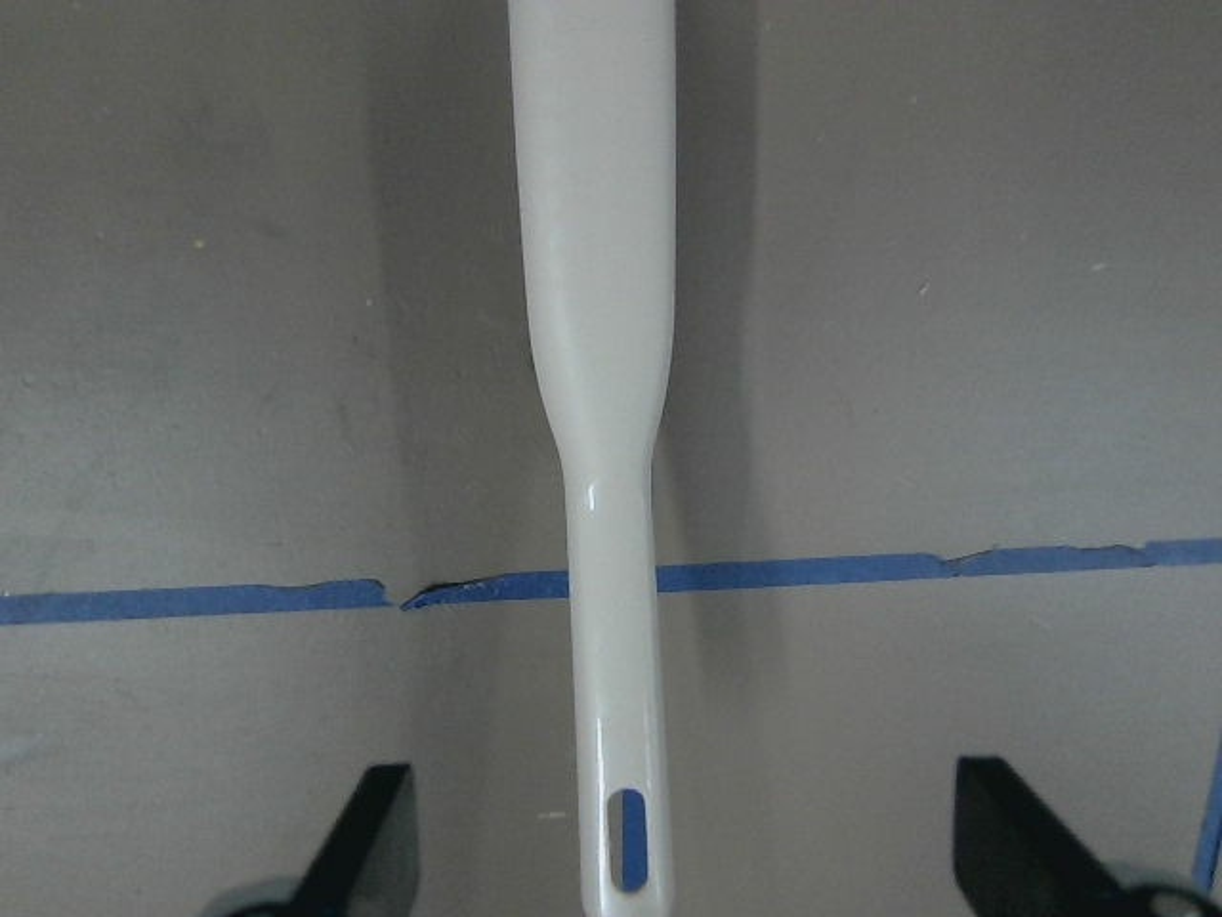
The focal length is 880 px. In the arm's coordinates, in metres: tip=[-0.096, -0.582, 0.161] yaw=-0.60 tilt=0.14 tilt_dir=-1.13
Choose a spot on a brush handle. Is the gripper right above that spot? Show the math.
Brush handle: at (592, 58)
Spot straight below the gripper: (626, 631)
Error right in the image ≈ -0.006 m
Error up in the image ≈ 0.146 m
Image right, in the arm's axes = (cos(yaw), sin(yaw)) = (cos(-0.60), sin(-0.60)) = (0.825, -0.565)
Image up, in the arm's axes = (-sin(yaw), cos(yaw)) = (0.565, 0.825)
Move = error right × image right + error up × image up = -0.006 × (0.825, -0.565) + 0.146 × (0.565, 0.825) = (0.078, 0.124) m
New position = tip + move = (-0.096, -0.582) + (0.078, 0.124) = (-0.018, -0.458) m
Distance to move = √(0.078² + 0.124²) = 0.146 m
Lined up (within 0.02 m)? 0.146 ≥ 0.02, so no
